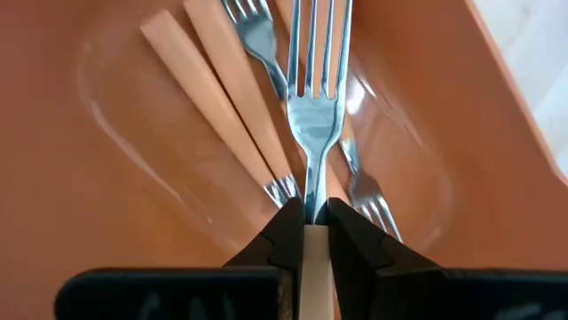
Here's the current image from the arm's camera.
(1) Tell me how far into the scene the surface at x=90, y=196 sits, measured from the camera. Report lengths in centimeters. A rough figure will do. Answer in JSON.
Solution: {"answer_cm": 17}
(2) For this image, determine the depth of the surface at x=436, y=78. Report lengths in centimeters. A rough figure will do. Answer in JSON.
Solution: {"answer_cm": 16}
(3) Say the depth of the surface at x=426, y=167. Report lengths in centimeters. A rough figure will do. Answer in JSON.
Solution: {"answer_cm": 20}
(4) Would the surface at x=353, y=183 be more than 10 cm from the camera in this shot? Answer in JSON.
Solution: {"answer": true}
